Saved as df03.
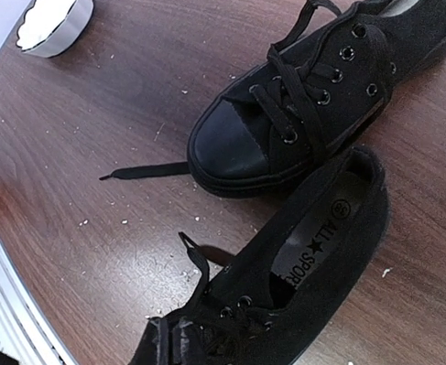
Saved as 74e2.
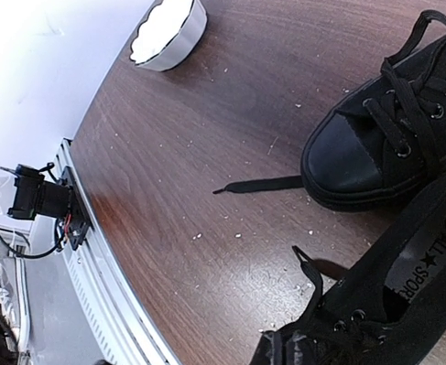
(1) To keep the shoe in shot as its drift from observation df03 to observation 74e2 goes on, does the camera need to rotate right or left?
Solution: Right
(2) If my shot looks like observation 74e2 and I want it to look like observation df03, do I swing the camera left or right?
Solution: Right
